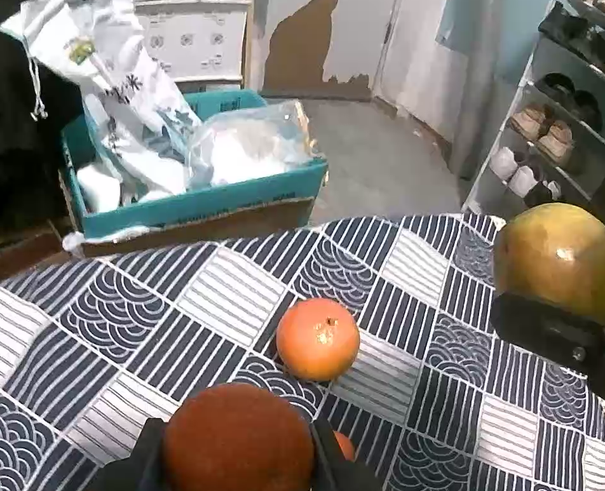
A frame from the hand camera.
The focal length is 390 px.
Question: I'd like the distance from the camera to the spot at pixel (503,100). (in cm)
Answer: Somewhere near 127.4 centimeters.

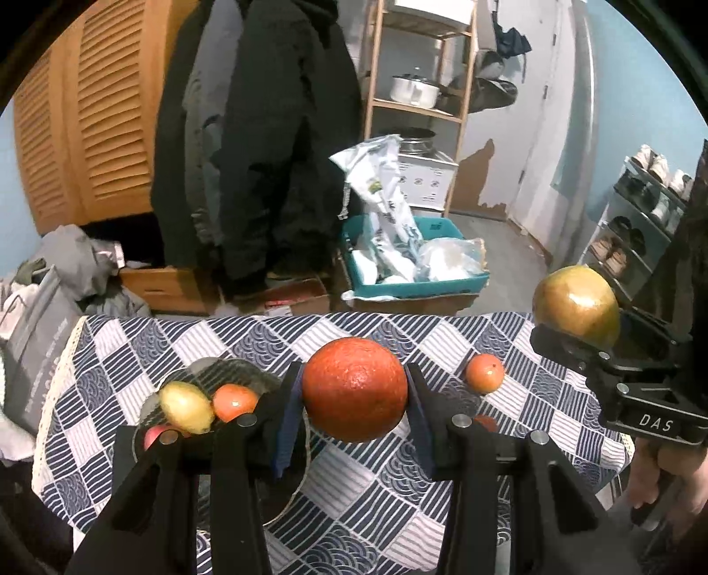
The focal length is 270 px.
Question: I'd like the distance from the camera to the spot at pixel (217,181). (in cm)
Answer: Somewhere near 46.2 centimeters.

